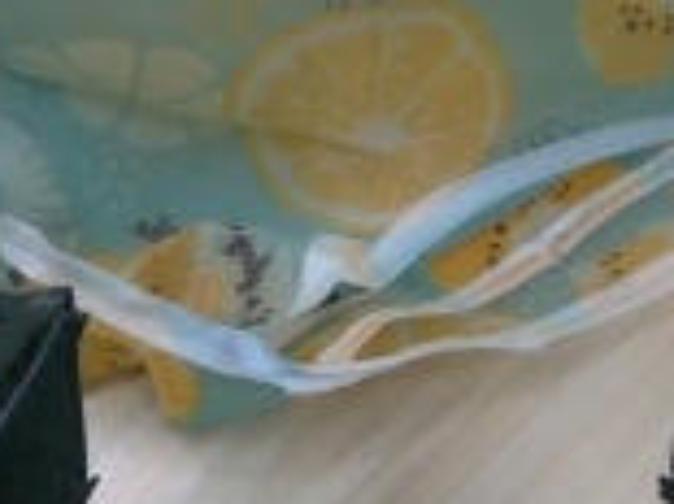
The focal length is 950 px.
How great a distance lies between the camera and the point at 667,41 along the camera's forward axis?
16.4 cm

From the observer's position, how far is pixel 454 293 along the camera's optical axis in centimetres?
17.7

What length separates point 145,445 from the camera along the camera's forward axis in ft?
0.56

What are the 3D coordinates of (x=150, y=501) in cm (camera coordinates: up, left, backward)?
(-4.4, 3.3, -16.5)

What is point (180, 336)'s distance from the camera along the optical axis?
6.20 inches

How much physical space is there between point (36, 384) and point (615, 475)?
121mm

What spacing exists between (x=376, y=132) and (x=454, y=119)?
1.4 centimetres

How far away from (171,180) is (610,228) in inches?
3.49

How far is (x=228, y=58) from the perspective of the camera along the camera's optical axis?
0.14 meters

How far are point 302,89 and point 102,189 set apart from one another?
0.04 m

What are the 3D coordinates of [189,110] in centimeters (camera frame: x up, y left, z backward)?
(2.2, 2.4, -15.0)

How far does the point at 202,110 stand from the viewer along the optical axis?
150 mm

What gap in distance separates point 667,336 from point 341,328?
2.61 inches

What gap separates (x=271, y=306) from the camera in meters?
0.17

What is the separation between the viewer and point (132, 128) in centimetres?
15.1

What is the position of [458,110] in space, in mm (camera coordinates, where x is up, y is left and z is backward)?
(24, -20, -162)

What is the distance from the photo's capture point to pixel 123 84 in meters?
0.14

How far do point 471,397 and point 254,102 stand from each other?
70 mm
